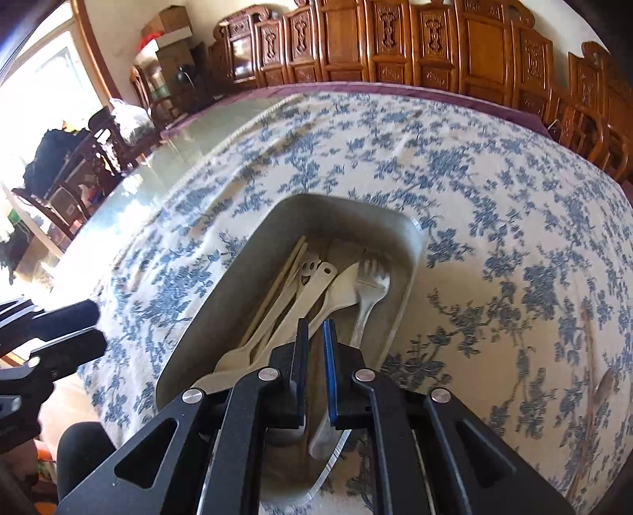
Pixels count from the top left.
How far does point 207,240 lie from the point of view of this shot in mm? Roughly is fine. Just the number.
276
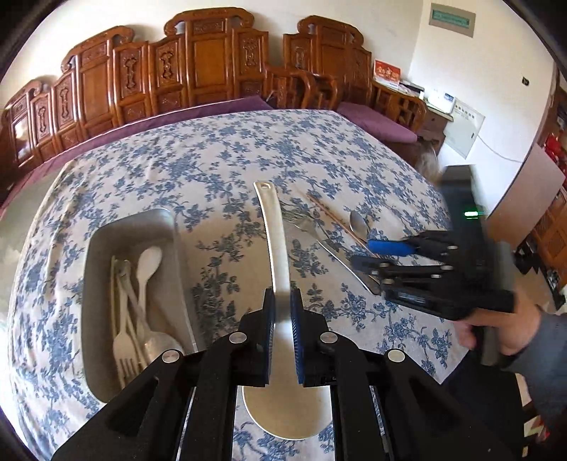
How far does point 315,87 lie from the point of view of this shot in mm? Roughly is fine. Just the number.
688
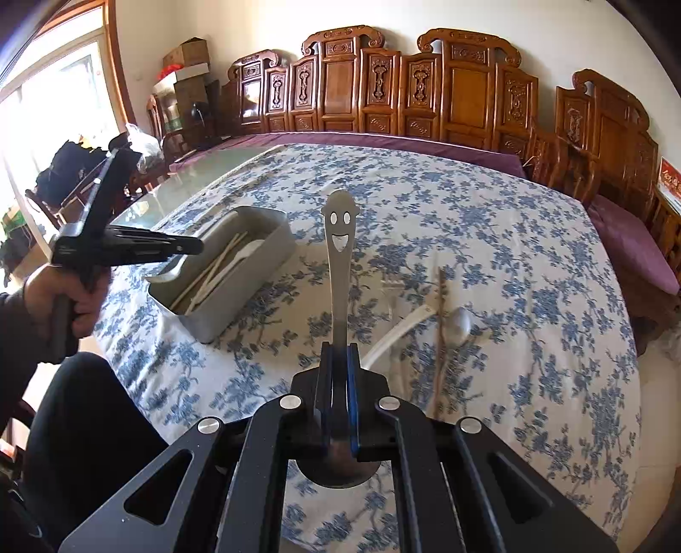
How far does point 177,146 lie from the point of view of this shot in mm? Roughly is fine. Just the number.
1425
